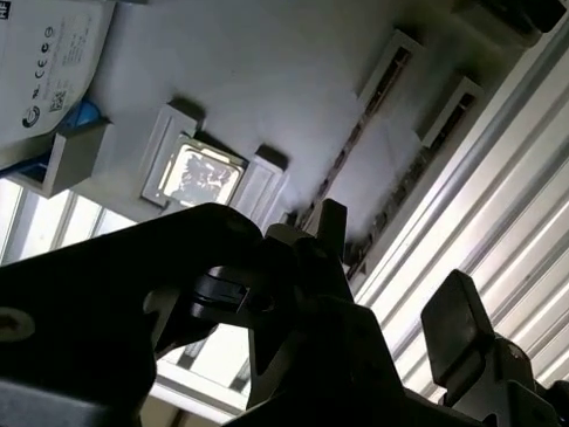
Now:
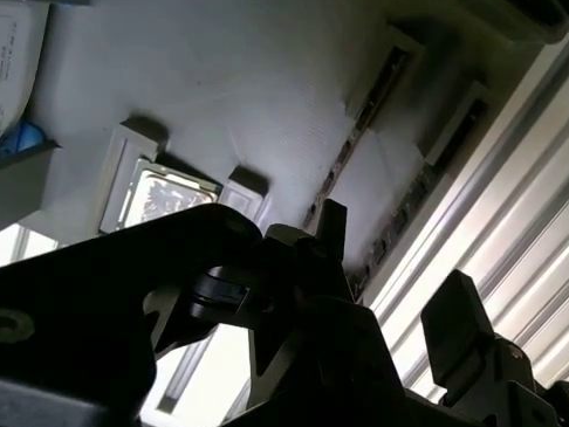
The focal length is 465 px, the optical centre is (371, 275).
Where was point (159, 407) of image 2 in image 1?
[179, 363]
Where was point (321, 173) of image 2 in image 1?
[333, 153]
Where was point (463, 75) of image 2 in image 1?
[456, 72]
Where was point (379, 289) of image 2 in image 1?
[381, 256]
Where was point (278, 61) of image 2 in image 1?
[301, 55]
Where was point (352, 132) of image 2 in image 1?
[362, 117]
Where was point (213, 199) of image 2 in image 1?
[240, 172]
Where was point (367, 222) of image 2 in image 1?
[370, 198]
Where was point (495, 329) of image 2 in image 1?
[481, 298]
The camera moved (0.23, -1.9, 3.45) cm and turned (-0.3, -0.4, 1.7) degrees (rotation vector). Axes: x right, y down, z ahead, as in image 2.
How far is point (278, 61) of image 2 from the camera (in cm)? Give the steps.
In image 1: (301, 55)
Lens distortion: small
With the camera's turn undone = (301, 55) rotated by (0.3, 0.4, -1.7) degrees = (298, 54)
Parallax in x = 298 - 278 = 20 px
Pixels from centre = 298 - 371 = -73 px
Depth = (focal length · move right - pixels from centre · move ahead) / parallax = (465 · 0.23 - (-73) · 3.45) / 20 = (106.95 - (-251.85)) / 20 = 358.8 / 20 = 17.9 cm
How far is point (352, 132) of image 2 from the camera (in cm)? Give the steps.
In image 1: (362, 117)
Lens distortion: small
With the camera's turn undone = (362, 117) rotated by (0.3, 0.4, -1.7) degrees = (361, 115)
Parallax in y = 115 - 132 = -17 px
Pixels from centre = 115 - 275 = -160 px
Depth = (focal length · move down - pixels from centre · move ahead) / parallax = (465 · (-1.9) - (-160) · 3.45) / (-17) = (-883.5 - (-552)) / (-17) = -331.5 / (-17) = 19.5 cm
